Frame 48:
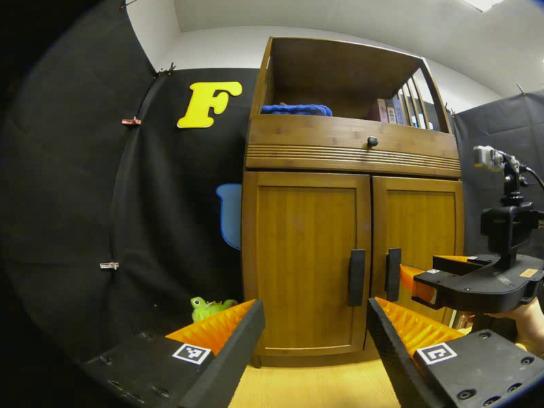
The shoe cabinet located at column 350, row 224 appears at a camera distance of 0.457 meters.
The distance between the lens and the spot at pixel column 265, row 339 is 0.455 meters.
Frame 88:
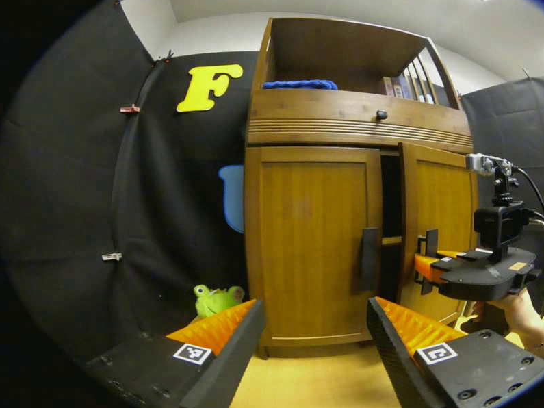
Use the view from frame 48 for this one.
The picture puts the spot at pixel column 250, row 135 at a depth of 0.493 meters.
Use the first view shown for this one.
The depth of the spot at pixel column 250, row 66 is 1.009 meters.
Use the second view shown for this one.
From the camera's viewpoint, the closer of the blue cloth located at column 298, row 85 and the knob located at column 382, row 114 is the knob.
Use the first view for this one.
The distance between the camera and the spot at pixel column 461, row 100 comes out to 1.218 meters.
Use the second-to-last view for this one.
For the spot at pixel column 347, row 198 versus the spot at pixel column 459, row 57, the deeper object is the spot at pixel column 459, row 57.
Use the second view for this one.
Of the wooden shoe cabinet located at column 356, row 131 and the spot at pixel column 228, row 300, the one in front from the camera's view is the wooden shoe cabinet located at column 356, row 131.
